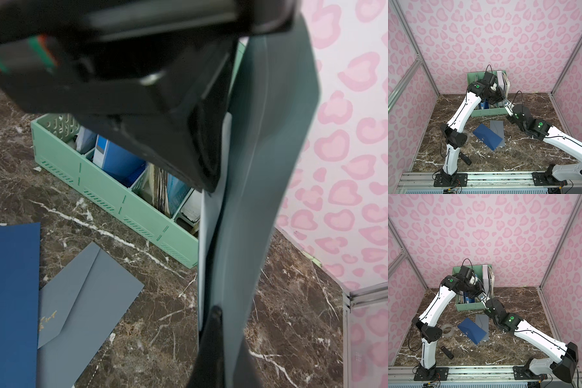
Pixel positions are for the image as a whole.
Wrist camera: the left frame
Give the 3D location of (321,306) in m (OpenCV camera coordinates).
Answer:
(0.336, 0.275, 0.529)

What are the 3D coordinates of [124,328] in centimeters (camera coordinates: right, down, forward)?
(-10.1, 18.9, 34.2)

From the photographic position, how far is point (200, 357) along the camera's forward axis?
6.7cm

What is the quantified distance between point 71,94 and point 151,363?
37.3 centimetres

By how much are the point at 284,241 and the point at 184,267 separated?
0.320 meters

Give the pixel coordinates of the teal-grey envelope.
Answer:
[265,168]

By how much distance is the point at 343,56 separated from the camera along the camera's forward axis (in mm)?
367

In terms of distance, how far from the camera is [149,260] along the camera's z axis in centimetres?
40.8

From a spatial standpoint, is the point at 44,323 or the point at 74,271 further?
the point at 74,271

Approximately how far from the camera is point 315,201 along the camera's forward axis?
0.541m

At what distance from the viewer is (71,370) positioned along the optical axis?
0.978ft

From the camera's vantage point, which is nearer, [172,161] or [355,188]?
[172,161]

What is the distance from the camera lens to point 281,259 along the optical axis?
0.548 meters

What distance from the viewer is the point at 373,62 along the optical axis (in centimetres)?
35.1

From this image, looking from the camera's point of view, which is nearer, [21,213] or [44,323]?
[44,323]

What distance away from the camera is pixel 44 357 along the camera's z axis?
29.5cm

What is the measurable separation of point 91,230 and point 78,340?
15.0cm

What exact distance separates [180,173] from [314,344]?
0.562 metres
